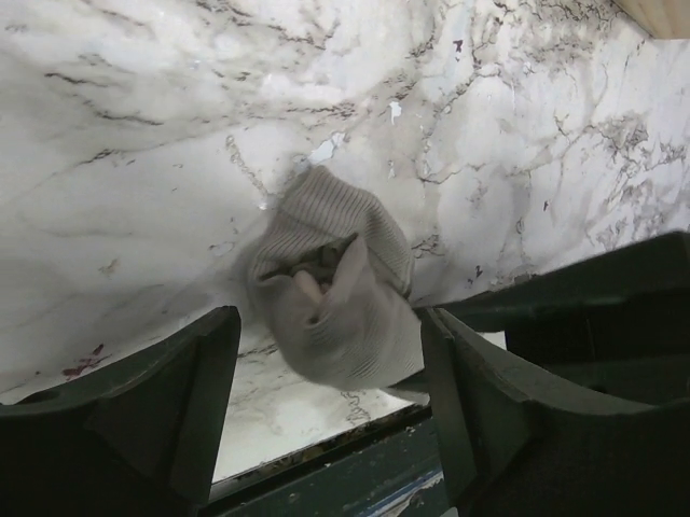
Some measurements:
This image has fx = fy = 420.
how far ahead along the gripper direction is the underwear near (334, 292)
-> 6 mm
